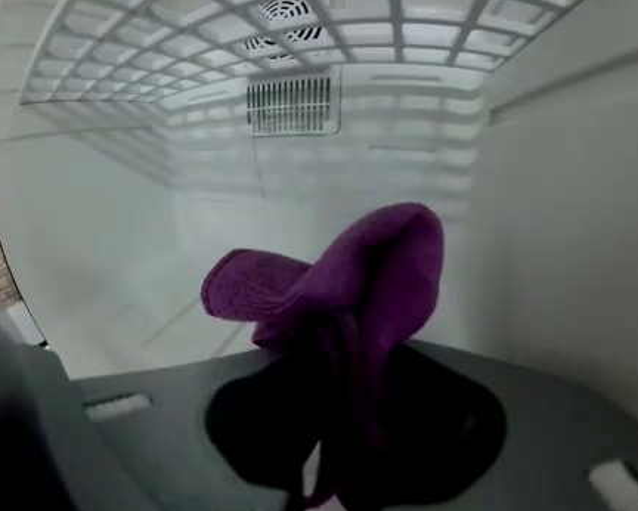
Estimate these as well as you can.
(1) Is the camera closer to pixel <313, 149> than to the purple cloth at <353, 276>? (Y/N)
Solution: N
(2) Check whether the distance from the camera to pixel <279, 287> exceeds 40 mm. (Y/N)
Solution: Y
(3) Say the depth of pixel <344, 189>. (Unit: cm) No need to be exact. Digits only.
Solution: 18
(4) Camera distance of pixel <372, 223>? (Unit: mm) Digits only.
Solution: 90
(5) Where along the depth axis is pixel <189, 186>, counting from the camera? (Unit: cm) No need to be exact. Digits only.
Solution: 24
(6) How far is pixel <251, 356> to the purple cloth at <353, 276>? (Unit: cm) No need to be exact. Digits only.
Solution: 5
